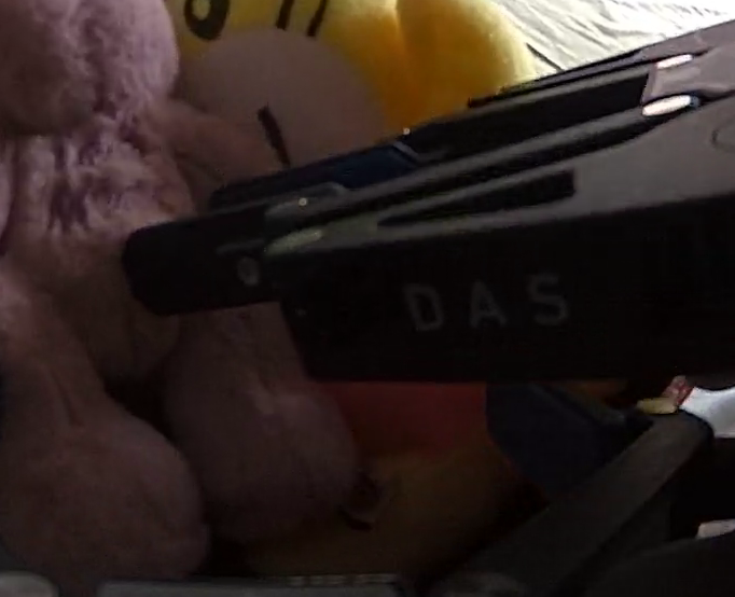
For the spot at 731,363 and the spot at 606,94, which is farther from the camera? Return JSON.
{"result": "spot at 606,94"}
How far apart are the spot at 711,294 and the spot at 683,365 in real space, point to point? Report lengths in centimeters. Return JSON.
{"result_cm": 0.9}
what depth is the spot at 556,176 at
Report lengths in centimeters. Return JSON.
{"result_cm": 9.1}
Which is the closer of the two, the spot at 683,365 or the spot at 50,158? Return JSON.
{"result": "spot at 683,365"}
